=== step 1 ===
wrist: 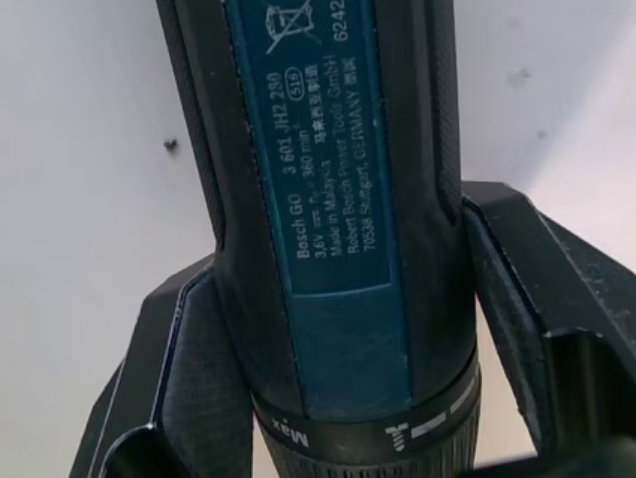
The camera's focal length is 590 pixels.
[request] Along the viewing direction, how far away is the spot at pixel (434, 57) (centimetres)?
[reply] Around 6.5 centimeters.
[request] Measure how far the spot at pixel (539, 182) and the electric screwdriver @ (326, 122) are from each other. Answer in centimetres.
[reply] Around 5.8 centimeters.
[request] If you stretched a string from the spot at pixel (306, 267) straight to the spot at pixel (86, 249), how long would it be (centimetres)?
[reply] Around 5.6 centimeters.
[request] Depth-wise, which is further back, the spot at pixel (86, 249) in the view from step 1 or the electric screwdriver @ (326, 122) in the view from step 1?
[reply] The spot at pixel (86, 249) in the view from step 1.
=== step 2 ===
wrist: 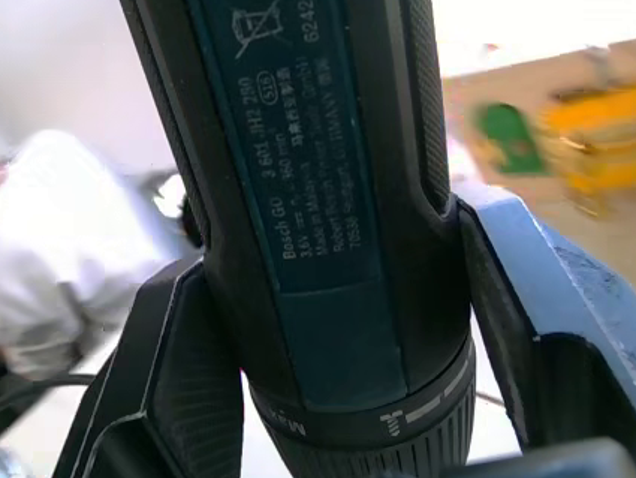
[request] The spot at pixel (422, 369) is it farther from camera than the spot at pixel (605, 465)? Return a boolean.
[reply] True
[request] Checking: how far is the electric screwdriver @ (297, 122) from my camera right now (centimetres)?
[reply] Around 6.2 centimeters.
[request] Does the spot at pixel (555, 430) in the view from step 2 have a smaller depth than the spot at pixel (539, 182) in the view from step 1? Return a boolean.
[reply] True
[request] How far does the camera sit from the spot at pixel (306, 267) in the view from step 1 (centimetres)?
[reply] Around 7.2 centimeters.
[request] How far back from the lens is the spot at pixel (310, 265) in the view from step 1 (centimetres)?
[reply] Around 7.2 centimeters.
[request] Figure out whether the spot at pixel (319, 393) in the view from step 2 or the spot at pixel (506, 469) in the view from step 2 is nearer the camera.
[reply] The spot at pixel (506, 469) in the view from step 2.
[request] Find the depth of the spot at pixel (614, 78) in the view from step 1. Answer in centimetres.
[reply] Around 9.6 centimeters.
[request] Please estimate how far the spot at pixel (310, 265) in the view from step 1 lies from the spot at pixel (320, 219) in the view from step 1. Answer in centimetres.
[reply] Around 0.6 centimeters.
